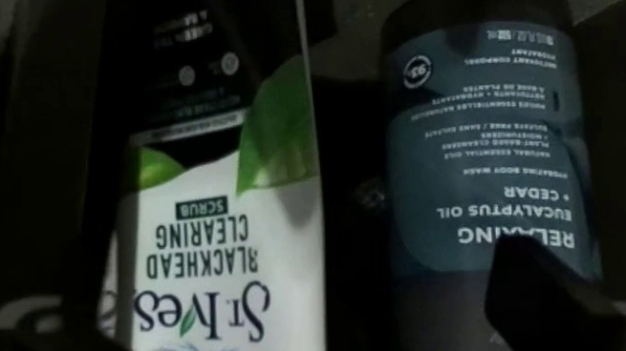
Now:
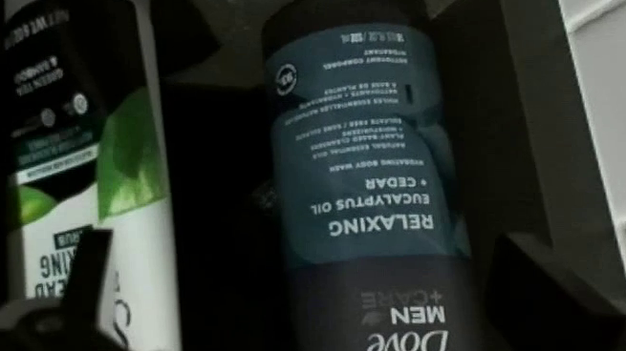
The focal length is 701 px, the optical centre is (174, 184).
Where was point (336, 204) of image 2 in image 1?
[469, 209]
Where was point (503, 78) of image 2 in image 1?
out of view
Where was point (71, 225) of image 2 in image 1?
[199, 195]
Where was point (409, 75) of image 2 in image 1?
[557, 82]
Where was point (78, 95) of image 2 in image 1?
[229, 55]
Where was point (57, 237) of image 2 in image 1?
[180, 206]
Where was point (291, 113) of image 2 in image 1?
[421, 109]
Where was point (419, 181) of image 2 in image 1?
[561, 195]
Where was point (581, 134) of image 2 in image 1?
out of view
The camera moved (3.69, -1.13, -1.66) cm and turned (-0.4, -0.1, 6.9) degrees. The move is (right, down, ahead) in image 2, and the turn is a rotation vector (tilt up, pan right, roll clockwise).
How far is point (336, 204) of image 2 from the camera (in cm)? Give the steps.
In image 1: (469, 209)
Lens distortion: small
Corrected for the turn = (469, 209) rotated by (0.4, 0.1, -6.9) degrees = (471, 168)
Disparity in x = 471 - 336 = 135 px
Pixels from centre = 471 - 174 = 297 px
Depth = (focal length × move right - pixels from centre × move ahead) / disparity = (701 × 3.69 - 297 × (-1.66)) / 135 = (2586.69 - (-493.02)) / 135 = 3079.71 / 135 = 22.8 cm
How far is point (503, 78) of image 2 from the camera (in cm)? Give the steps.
In image 1: out of view, so can't triangulate
Depth ≈ 24.2 cm
